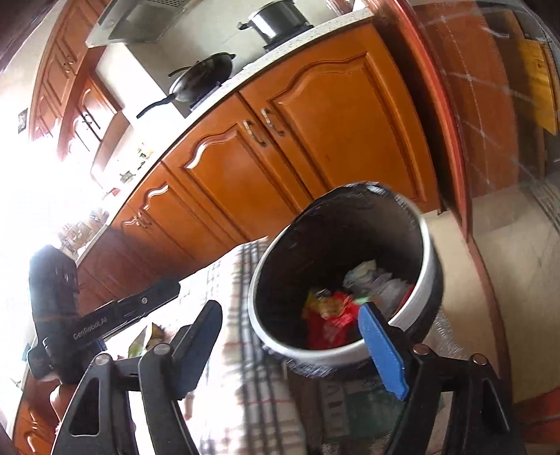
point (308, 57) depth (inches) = 20.1
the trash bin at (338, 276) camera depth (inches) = 12.6
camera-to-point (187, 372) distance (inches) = 2.6
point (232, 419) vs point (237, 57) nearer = point (232, 419)
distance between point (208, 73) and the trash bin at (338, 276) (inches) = 36.6
